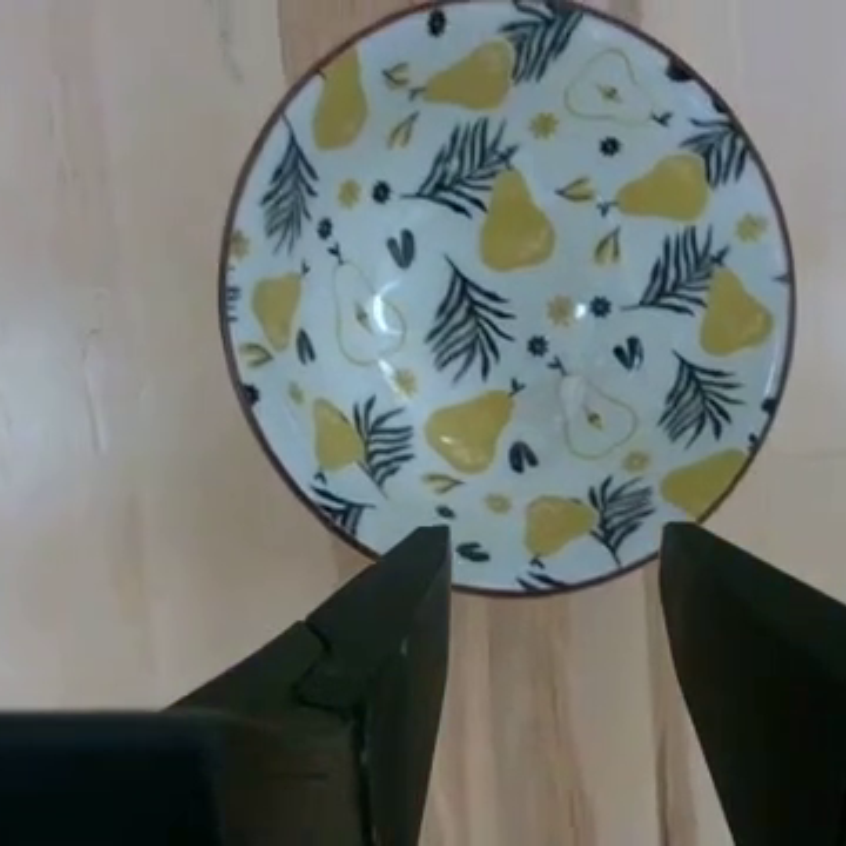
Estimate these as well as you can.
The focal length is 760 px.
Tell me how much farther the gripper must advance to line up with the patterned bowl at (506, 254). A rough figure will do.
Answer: Estimated 10 cm.
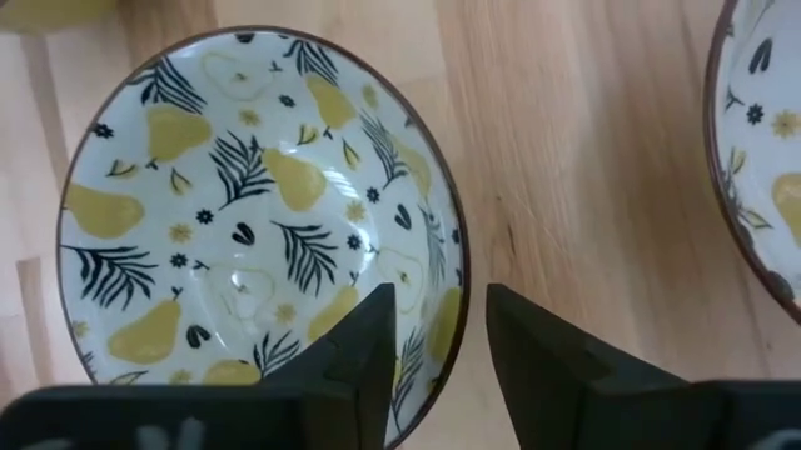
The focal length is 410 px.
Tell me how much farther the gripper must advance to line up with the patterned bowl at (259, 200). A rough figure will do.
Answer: Estimated 4 cm.
